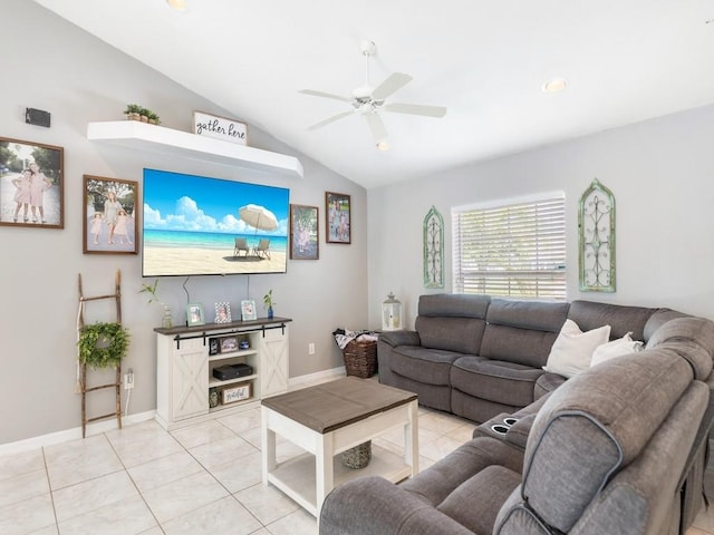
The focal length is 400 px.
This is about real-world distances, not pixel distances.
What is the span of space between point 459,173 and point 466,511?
3.61 meters

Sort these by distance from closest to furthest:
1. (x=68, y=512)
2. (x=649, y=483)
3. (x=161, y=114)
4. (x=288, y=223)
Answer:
1. (x=649, y=483)
2. (x=68, y=512)
3. (x=161, y=114)
4. (x=288, y=223)

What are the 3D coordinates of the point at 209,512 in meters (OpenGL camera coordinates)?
(-0.81, -1.34, -2.16)

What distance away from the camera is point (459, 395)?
3322mm

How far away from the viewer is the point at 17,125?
295 centimetres

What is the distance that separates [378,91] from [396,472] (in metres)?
2.28

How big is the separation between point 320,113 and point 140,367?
9.21 ft

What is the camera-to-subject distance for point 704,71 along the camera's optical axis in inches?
99.4

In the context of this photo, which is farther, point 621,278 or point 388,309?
point 388,309

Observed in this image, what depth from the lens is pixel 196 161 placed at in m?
3.81

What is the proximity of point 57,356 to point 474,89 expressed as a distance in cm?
384

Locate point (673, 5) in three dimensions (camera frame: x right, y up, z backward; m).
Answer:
(1.66, 1.38, -2.08)

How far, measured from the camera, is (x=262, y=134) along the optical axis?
4266mm

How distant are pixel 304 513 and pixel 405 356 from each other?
1866mm

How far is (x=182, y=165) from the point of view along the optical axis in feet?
12.3

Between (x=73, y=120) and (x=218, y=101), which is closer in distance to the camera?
(x=73, y=120)

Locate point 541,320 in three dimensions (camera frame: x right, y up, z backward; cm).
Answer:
(156, -45, -334)

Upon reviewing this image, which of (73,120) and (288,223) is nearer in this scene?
(73,120)

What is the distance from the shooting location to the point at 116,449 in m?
2.94

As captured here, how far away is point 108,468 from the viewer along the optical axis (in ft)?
8.71

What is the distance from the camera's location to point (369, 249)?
17.5 ft

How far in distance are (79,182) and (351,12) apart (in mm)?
2498

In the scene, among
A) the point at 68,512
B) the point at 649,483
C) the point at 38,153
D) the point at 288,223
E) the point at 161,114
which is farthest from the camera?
the point at 288,223
